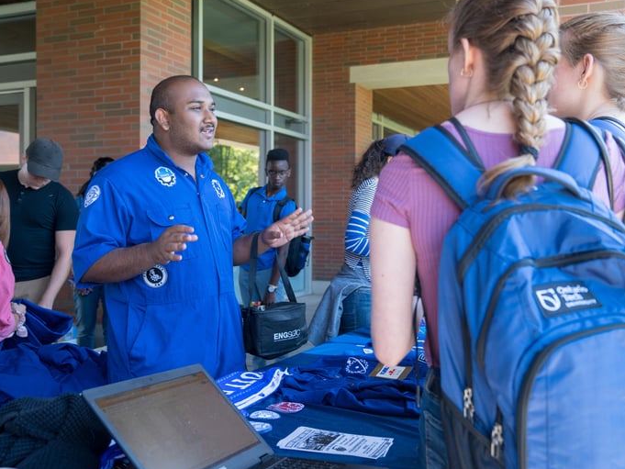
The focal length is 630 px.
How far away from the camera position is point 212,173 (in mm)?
2843

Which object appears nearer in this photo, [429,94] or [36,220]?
[36,220]

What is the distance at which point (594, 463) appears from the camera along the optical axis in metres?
0.90

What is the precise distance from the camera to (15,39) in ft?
24.6

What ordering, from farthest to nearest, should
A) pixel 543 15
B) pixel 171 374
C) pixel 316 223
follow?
pixel 316 223 > pixel 171 374 > pixel 543 15

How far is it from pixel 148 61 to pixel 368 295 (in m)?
3.91

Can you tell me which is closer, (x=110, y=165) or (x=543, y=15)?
(x=543, y=15)

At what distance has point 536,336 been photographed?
93 centimetres

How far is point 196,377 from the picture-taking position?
1.67 meters

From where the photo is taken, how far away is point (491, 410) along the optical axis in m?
0.98

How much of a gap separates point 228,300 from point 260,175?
22.4ft

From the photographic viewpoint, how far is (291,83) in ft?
32.6

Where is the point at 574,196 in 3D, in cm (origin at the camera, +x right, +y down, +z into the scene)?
(43, -6, 104)

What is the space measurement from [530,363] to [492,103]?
1.66ft

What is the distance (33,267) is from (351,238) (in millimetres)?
2300

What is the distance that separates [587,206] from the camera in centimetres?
103

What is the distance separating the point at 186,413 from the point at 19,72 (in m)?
7.05

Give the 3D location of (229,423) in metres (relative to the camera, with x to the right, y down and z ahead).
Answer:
(-0.21, 0.48, 1.59)

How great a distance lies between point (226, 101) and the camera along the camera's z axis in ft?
27.1

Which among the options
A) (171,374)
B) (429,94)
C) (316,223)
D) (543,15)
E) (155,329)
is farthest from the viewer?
(429,94)

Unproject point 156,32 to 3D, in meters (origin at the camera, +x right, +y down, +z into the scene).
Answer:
(-1.61, -2.08, 6.48)

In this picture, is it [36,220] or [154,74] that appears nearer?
[36,220]

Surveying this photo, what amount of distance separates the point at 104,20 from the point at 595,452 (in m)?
6.55
